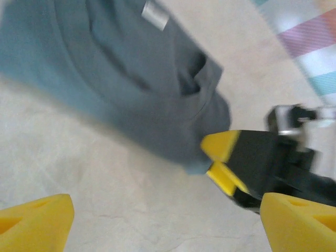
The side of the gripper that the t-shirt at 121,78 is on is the left.
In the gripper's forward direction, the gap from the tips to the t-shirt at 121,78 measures 5.6 in.
